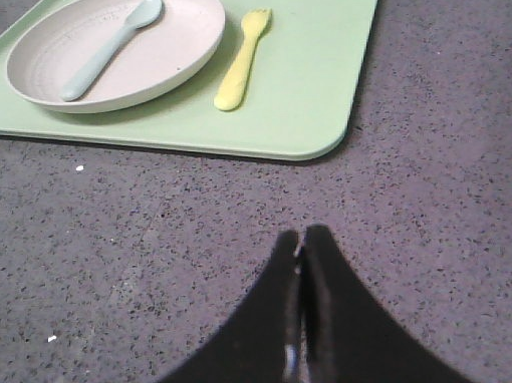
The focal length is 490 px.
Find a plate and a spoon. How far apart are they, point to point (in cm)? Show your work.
Plate: pixel (171, 49), depth ≈ 46.6 cm
Spoon: pixel (147, 12), depth ≈ 50.6 cm
Gap in the image plane ≈ 5.6 cm
Depth gap = 50.6 − 46.6 = 4.0 cm
Distance = √(gap in the image plane² + depth gap²) = √(5.6² + 4.0²) = 6.9 cm
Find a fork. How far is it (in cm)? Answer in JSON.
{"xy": [231, 91], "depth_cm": 40.8}
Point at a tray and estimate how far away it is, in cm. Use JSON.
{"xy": [291, 116], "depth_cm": 38.5}
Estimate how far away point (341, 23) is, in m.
0.473
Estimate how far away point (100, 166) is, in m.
0.372
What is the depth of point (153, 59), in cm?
45.7
